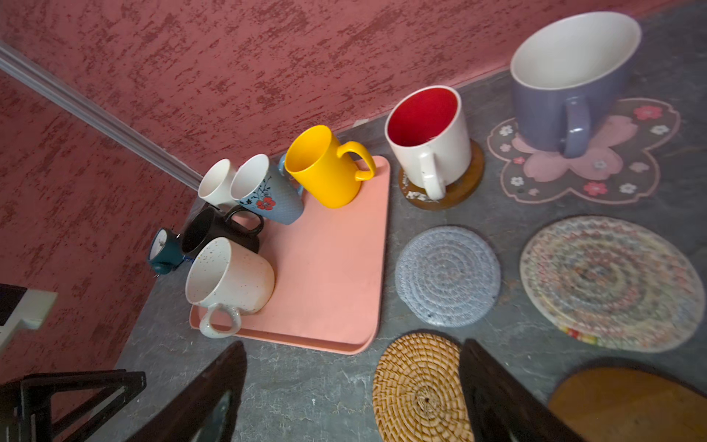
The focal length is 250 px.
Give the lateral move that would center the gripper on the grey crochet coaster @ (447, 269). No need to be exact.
Lining my fingers up with the grey crochet coaster @ (447, 269) takes a sideways move of 110 mm to the right.
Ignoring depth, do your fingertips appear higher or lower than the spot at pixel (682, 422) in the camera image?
The fingertips are higher in the camera image.
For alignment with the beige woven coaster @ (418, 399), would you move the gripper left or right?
In the photo, the beige woven coaster @ (418, 399) is found to the right of the gripper.
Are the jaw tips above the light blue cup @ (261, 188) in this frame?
No.
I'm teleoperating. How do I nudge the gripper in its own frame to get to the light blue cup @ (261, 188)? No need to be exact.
The fingertips will meet the light blue cup @ (261, 188) after a gripper-frame move of 123 mm to the left, 44 mm down and 280 mm forward.
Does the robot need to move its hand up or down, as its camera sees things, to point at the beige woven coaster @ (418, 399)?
Pointing the TCP at the beige woven coaster @ (418, 399) means moving it in the image down.
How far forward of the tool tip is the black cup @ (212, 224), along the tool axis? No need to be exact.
Counting only the direction the gripper points, the black cup @ (212, 224) is ahead of the jaw tips by 284 mm.
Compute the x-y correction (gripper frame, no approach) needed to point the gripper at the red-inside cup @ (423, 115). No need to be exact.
To center the red-inside cup @ (423, 115) on the tool axis, the gripper moves 97 mm to the right and 51 mm up.
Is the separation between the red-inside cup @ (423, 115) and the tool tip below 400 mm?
yes
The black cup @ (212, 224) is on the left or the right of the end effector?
The side of the gripper that the black cup @ (212, 224) is on is the left.
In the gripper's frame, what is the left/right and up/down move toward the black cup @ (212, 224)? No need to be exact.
In gripper coordinates, pointing the fingers straight at the black cup @ (212, 224) calls for a shift of 211 mm to the left and 103 mm down.
